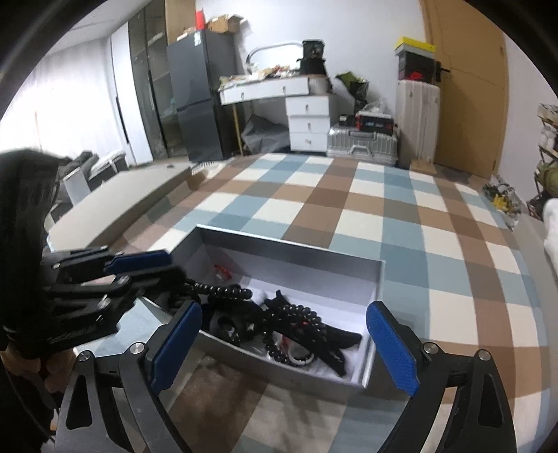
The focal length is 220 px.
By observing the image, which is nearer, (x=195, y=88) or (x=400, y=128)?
(x=400, y=128)

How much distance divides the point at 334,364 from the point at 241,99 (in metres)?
1.928

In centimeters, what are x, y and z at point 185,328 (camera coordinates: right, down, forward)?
(-4.5, 3.9, 8.5)

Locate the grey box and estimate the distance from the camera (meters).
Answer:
(289,252), 0.183 meters

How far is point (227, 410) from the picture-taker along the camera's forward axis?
4.94 inches

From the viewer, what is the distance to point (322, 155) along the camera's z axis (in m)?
1.616

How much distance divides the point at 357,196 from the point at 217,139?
1.877 metres

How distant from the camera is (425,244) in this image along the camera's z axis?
24.8 cm

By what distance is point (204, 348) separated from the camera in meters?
0.151

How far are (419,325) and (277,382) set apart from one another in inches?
5.48

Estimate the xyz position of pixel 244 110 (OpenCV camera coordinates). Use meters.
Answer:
(-0.427, -1.409, 1.964)

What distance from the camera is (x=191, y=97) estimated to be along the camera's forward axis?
1.561 m

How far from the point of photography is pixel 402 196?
348 mm

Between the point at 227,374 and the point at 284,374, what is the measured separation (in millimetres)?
70

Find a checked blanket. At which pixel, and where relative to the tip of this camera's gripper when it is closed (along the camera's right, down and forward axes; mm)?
(401, 216), offset (182, -76, 172)

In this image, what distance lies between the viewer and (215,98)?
1566mm

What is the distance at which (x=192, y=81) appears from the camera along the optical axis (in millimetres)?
1441

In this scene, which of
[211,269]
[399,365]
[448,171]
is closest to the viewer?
[399,365]

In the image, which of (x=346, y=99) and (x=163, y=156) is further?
(x=163, y=156)
